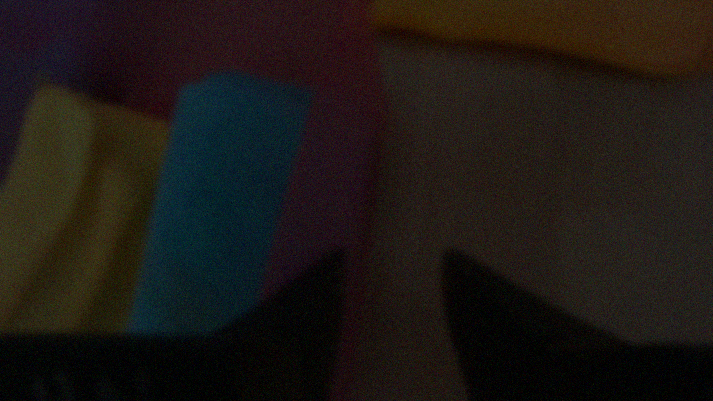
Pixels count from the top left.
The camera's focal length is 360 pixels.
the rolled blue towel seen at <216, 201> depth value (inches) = 4.8
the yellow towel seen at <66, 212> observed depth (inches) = 5.0
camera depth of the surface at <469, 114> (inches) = 5.8
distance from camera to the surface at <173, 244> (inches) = 4.6
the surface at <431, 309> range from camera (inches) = 5.1
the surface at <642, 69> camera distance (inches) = 5.1
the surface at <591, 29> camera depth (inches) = 5.4
